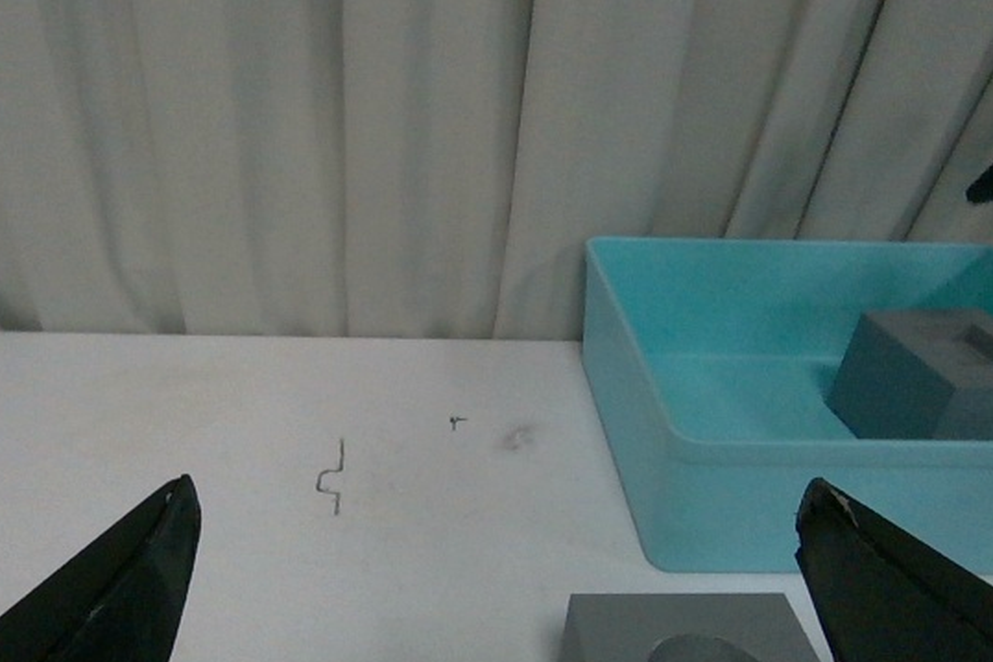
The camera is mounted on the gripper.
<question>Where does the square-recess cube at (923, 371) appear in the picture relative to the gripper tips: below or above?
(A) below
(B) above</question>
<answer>B</answer>
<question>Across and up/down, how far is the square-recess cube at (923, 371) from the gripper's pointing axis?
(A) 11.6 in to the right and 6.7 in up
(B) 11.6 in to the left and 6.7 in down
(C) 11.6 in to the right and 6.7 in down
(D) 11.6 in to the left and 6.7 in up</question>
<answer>C</answer>
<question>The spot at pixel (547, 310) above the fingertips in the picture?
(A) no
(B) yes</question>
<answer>B</answer>
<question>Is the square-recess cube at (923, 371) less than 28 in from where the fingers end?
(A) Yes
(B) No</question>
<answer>A</answer>
